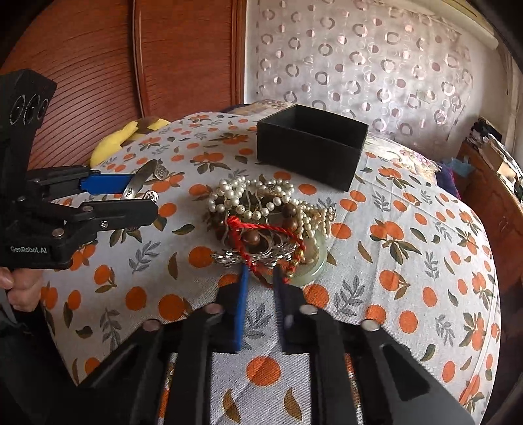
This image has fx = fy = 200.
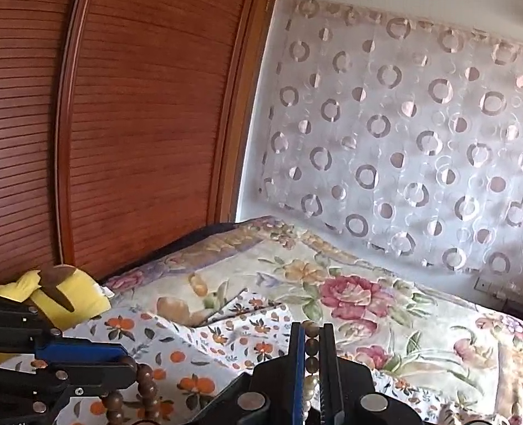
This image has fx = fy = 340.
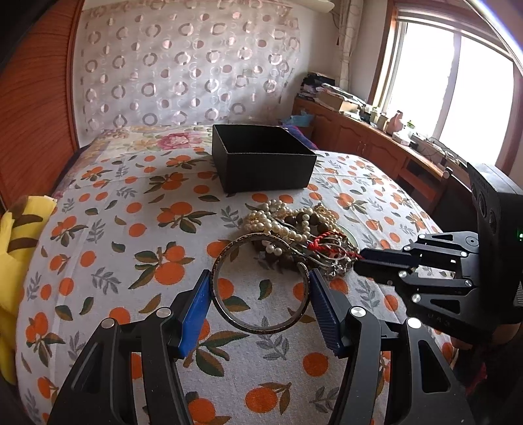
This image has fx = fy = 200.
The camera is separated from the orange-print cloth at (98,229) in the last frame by 177 mm.
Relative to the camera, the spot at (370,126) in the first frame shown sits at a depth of 1677 mm.
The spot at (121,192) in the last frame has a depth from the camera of 230 mm.
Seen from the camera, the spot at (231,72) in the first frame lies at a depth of 1081 mm.
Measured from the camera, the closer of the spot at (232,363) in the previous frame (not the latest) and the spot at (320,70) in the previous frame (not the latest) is the spot at (232,363) in the previous frame (not the latest).
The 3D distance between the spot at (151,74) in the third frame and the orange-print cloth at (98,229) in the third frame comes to 2004 mm.
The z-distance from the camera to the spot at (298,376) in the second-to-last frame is 86 mm.
